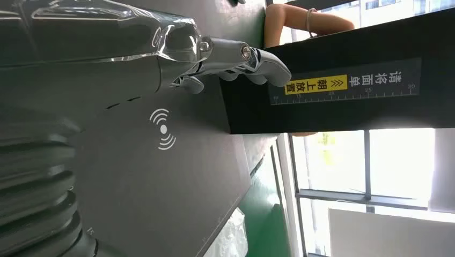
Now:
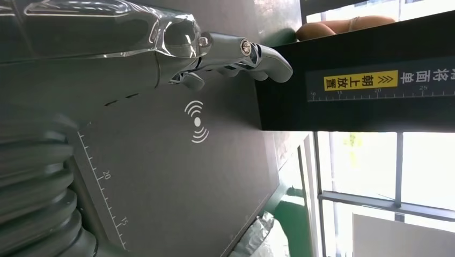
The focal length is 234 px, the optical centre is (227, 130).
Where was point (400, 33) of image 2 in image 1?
[346, 41]
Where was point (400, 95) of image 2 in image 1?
[350, 97]
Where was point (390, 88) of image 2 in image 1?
[341, 91]
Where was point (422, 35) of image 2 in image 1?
[363, 43]
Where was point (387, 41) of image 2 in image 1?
[336, 48]
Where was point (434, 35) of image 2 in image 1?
[373, 44]
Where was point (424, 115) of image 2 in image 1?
[371, 114]
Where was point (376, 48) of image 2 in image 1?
[327, 55]
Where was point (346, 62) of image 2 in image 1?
[302, 68]
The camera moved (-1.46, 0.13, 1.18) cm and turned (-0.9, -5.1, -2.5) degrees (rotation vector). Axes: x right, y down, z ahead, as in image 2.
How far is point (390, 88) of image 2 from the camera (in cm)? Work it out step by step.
Match in image 1: (341, 91)
Lens distortion: small
With the camera's turn undone = (341, 91) rotated by (0.9, 5.1, 2.5) degrees = (370, 91)
Shift in x = 370 - 390 = -20 px
Pixels from centre = 370 - 227 = 143 px
Depth = (focal length * move right - pixels from centre * move ahead) / shift = (234 * (-1.46) - 143 * 1.18) / (-20) = (-341.64 - 168.74) / (-20) = -510.38 / (-20) = 25.5 cm
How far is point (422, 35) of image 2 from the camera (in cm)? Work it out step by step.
Match in image 1: (363, 43)
Lens distortion: small
With the camera's turn undone = (363, 43) rotated by (0.9, 5.1, 2.5) degrees = (398, 40)
Shift in x = 398 - 422 = -24 px
Pixels from centre = 398 - 227 = 171 px
Depth = (focal length * move right - pixels from centre * move ahead) / shift = (234 * (-1.46) - 171 * 1.18) / (-24) = (-341.64 - 201.78) / (-24) = -543.42 / (-24) = 22.6 cm
